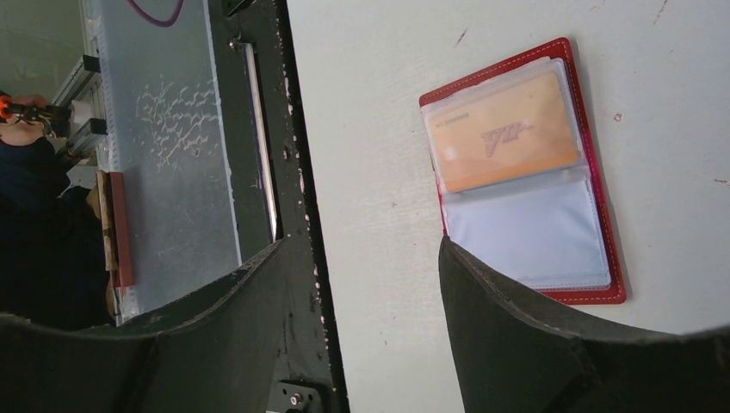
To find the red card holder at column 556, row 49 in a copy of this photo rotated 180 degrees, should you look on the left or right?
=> Left.
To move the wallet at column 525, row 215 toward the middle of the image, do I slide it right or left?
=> Left.
